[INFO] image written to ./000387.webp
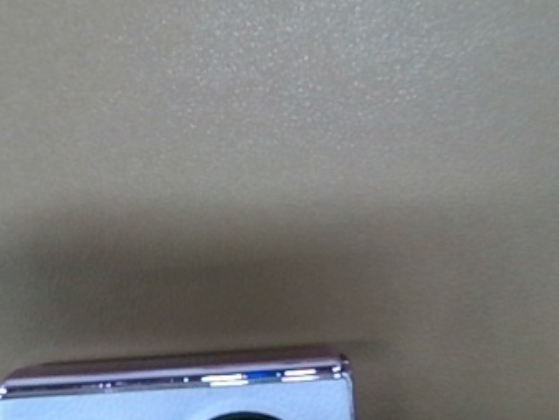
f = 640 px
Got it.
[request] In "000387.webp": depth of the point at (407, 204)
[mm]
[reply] 138 millimeters
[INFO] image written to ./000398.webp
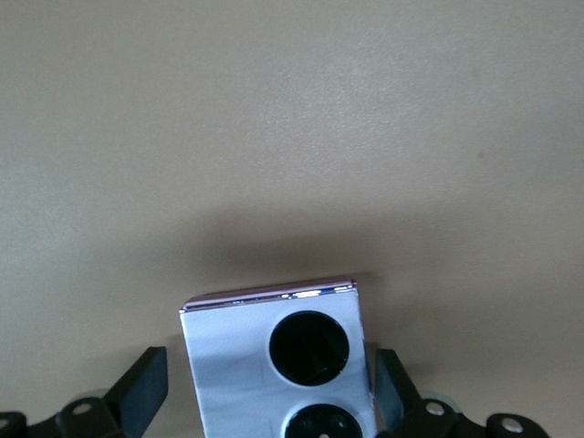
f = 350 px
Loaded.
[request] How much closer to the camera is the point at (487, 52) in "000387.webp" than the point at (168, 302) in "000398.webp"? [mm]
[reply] 22 millimeters
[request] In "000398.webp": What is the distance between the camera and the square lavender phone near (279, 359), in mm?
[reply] 141 millimeters
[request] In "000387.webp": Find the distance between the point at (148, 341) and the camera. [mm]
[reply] 138 millimeters
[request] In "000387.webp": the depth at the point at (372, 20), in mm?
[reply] 134 millimeters
